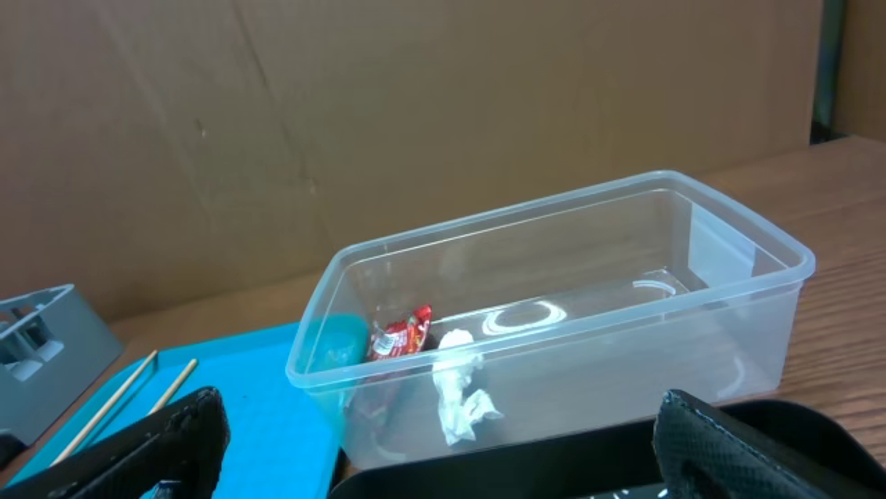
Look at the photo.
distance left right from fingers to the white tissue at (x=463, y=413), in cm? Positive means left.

-1.5

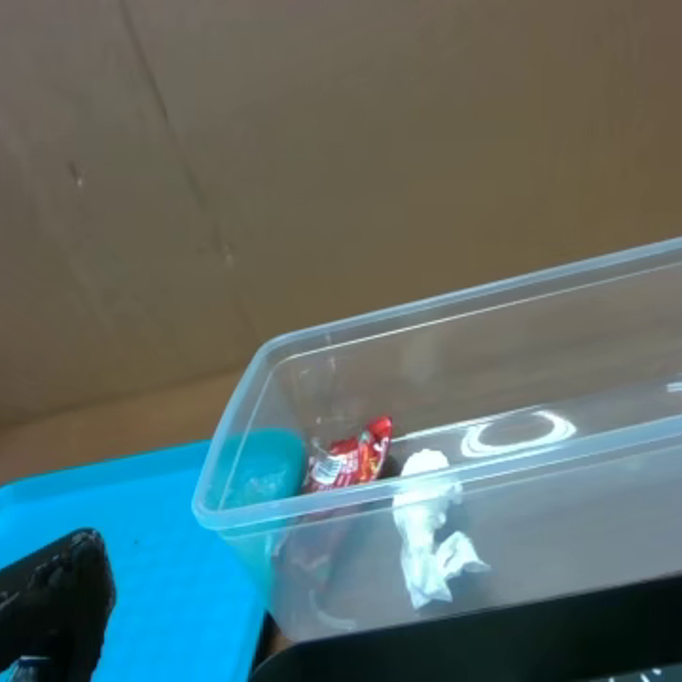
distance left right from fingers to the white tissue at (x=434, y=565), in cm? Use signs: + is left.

-1.5

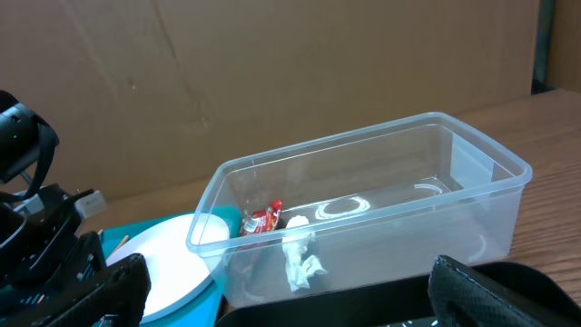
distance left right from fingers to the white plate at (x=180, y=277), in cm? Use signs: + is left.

+13.7

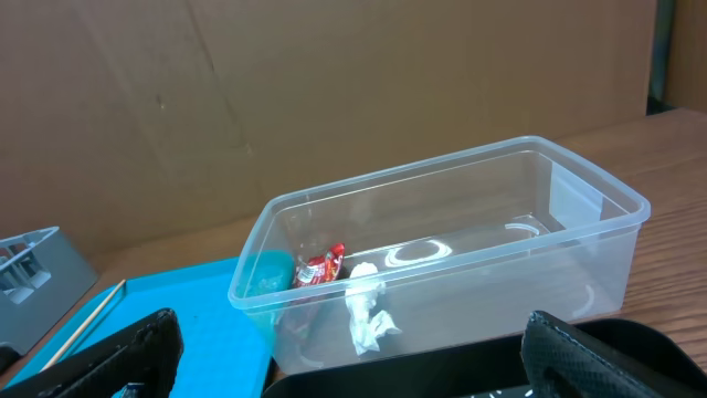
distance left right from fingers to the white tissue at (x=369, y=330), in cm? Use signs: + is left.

-1.5

